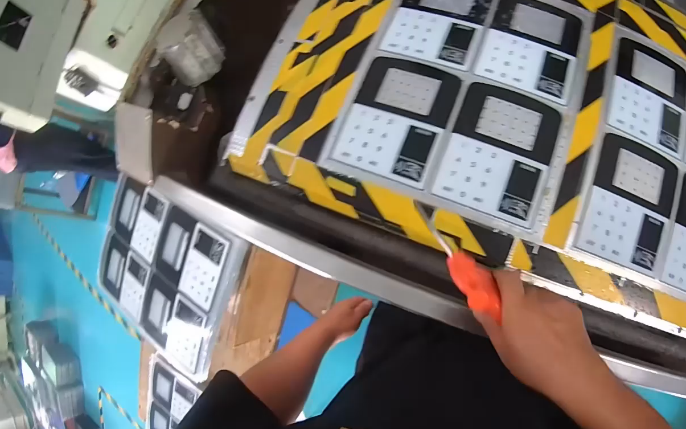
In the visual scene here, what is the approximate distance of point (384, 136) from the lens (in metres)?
0.491

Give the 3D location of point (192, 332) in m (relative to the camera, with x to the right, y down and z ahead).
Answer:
(-0.305, 0.226, 0.622)

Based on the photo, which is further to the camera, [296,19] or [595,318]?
[296,19]

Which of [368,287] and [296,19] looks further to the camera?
[296,19]

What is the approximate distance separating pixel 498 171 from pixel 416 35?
0.252 metres

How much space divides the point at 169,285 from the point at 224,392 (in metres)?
0.415

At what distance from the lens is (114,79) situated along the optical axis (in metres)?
0.902

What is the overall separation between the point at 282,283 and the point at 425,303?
42.8 cm

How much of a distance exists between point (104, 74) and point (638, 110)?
1.393 m

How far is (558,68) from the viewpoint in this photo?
420mm

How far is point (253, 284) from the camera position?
66.6 cm

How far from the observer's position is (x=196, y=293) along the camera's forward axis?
0.622 m

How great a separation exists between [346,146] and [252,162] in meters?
0.159

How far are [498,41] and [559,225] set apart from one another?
29.3 centimetres

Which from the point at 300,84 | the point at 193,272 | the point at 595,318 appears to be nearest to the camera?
the point at 595,318

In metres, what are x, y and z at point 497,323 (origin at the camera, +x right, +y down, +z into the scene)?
(0.139, 0.101, 0.291)

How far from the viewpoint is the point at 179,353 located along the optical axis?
2.063 ft

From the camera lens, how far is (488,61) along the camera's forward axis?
45.5cm

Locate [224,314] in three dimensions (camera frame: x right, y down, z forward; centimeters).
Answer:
(-23.5, 19.0, 63.6)

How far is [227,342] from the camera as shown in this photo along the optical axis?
65.3cm

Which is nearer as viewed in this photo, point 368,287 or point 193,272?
point 368,287

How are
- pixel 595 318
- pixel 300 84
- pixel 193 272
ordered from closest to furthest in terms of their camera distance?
pixel 595 318 → pixel 300 84 → pixel 193 272

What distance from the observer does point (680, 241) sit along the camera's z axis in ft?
1.088
